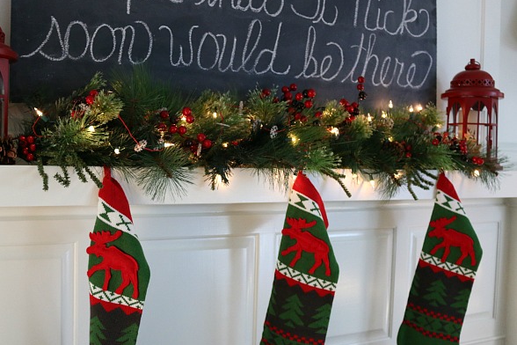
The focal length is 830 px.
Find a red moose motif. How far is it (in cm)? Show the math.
Position in the image: (113, 261)
Edge pixels: (92, 232), (137, 297)
Size in pixels = sqrt((137 - 92)^2 + (297 - 232)^2) = 79 px
Physical size: about 17.4 cm
Distance from the camera = focal length * physical size / size in pixels = 830 * 17.4 / 79 = 182.8 cm
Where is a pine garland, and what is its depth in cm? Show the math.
Position in the image: (239, 137)
Edge pixels: (28, 127), (499, 162)
Size in pixels = sqrt((499 - 28)^2 + (162 - 127)^2) = 472 px
Physical size: about 113.0 cm
Distance from the camera = focal length * physical size / size in pixels = 830 * 113.0 / 472 = 198.7 cm
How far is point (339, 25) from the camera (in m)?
2.415
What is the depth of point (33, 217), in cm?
201.9
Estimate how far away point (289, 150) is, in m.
1.979
